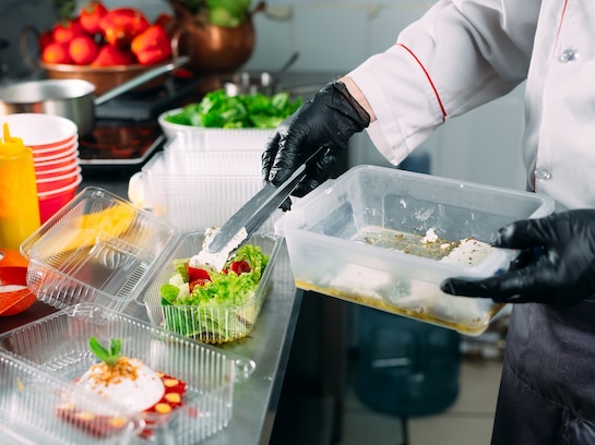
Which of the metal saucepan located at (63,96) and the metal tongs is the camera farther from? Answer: The metal saucepan.
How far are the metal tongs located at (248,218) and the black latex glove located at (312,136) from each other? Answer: 24 cm.
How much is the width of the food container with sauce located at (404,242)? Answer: 16 cm.
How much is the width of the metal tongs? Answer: 3 cm.
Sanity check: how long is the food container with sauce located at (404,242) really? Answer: 32 cm.
